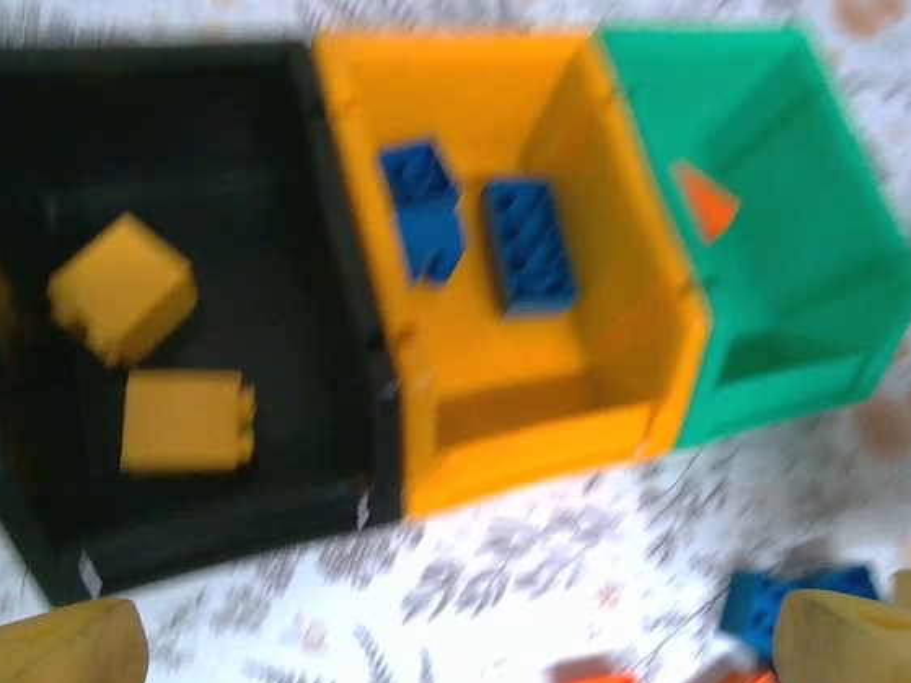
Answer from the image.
What is the maximum extent of the yellow-orange bin at [541, 440] (m)?
Taking its longest dimension, the yellow-orange bin at [541, 440] measures about 0.178 m.

For the yellow-orange bin at [541, 440] and the orange-red brick, which is farther from the camera?
Between the yellow-orange bin at [541, 440] and the orange-red brick, the more distant from the lens is the orange-red brick.

Please determine how far apart the yellow-orange bin at [541, 440] and the black bin at [214, 537] are. [m]
Measured point to point, the yellow-orange bin at [541, 440] and the black bin at [214, 537] are 0.123 m apart.

